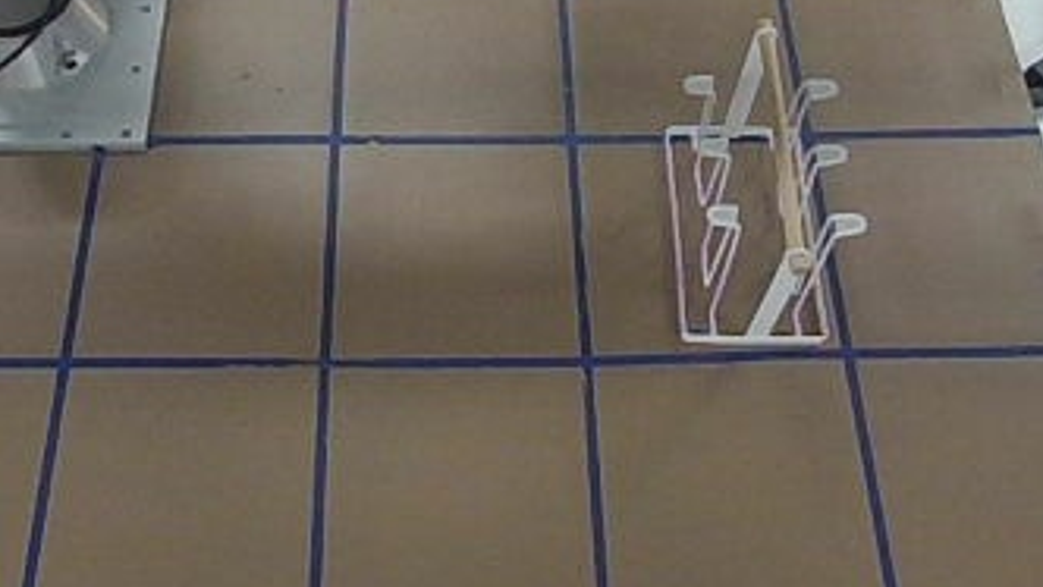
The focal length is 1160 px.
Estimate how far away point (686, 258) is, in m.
1.11
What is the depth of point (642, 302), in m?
1.09
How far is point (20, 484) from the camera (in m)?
1.01
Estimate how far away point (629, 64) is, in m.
1.23
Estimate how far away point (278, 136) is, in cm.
118.5
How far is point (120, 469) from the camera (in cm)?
101.3
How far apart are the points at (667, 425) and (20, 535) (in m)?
0.57
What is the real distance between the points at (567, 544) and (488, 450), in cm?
10.5
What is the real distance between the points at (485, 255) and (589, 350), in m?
0.14
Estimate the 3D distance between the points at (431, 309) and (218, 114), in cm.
31.3
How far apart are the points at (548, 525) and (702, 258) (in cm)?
29.5
